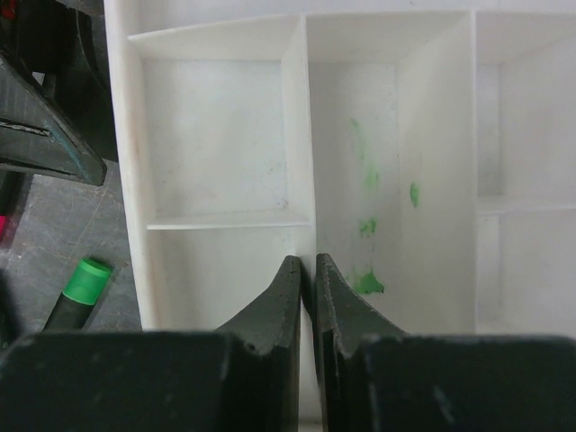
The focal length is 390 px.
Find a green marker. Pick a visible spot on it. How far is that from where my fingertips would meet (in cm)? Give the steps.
Where the fingertips would meet: at (309, 261), depth: about 15.0 cm
Green marker: at (84, 288), depth: about 32.2 cm
Ahead = object depth - fingertip depth = 32.2 - 15.0 = 17.2 cm
Right of the fingertips: about -19.0 cm
Down from the fingertips: about 4.2 cm
Distance = sqrt(ahead^2 + right^2 + down^2) = sqrt(17.2^2 + (-19.0)^2 + 4.2^2) = 26.0 cm
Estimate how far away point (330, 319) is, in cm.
8.4
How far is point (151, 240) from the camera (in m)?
0.141
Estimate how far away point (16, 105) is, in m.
0.210
